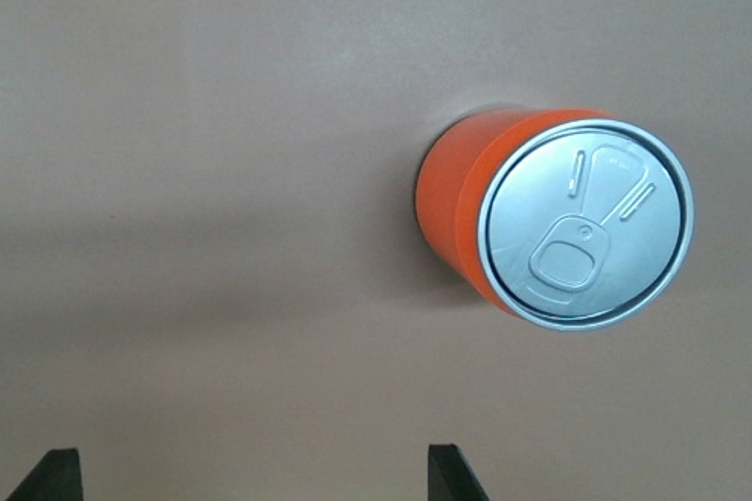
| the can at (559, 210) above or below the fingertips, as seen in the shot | above |
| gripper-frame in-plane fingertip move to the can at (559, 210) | right: 217 mm, up: 48 mm |
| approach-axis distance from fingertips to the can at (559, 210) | 292 mm |
